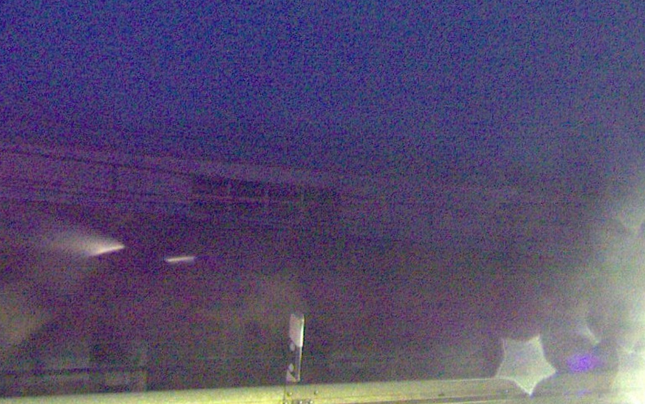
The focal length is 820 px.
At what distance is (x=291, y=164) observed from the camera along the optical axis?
26.3 metres

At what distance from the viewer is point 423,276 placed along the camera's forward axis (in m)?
20.3

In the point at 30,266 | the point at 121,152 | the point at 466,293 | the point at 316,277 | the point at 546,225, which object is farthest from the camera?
the point at 546,225

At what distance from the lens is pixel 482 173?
28.7 metres

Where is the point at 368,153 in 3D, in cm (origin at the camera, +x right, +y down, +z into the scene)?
(154, -149, 2708)

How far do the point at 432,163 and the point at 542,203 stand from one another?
4863 mm

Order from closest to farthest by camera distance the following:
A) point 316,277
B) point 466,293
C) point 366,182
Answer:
point 316,277 → point 466,293 → point 366,182

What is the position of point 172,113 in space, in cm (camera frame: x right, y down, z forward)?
(-428, -240, 2465)

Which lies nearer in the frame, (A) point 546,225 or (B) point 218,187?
(B) point 218,187

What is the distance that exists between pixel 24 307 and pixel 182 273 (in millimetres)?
6277

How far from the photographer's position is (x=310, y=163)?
26513mm

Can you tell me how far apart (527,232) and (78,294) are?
15.6 m

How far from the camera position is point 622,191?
31.6 m

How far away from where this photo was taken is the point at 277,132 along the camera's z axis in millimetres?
25970

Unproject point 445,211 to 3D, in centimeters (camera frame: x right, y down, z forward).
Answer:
(427, 31, 2825)

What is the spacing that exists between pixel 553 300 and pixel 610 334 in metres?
2.59

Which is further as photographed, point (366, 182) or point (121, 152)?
point (366, 182)

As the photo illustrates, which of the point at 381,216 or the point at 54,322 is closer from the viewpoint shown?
the point at 54,322

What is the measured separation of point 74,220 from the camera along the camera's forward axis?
16.2 m

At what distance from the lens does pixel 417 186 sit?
91.1 ft

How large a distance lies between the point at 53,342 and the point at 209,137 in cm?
713

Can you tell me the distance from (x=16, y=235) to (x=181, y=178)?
29.9 ft

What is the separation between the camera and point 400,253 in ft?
62.9
